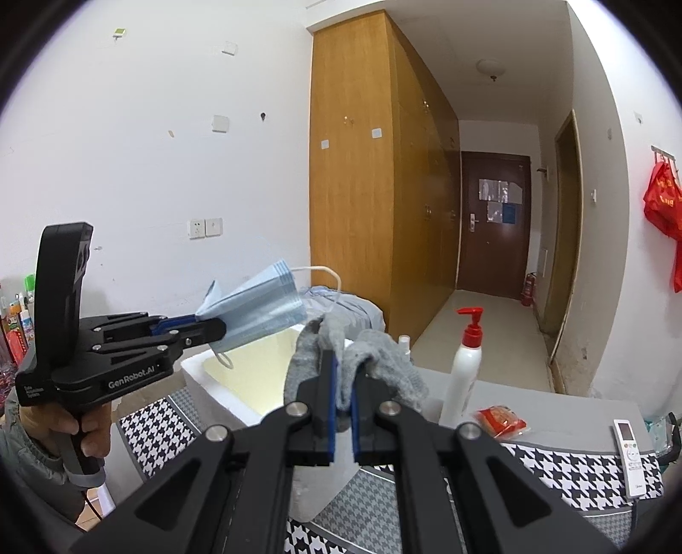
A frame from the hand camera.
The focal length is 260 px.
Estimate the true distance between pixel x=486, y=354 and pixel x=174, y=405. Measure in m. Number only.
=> 2.16
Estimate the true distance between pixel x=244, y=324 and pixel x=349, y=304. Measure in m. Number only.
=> 1.30
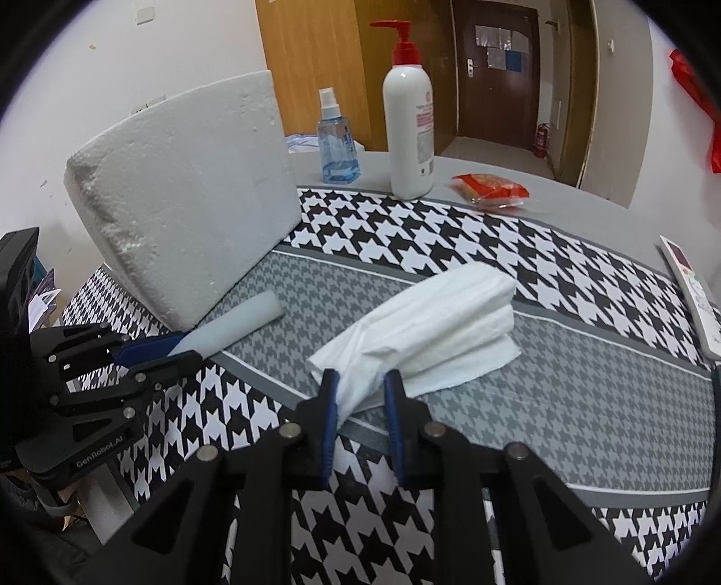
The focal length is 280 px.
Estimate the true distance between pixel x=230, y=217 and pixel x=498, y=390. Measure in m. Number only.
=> 0.22
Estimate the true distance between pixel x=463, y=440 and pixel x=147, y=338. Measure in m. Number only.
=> 0.19
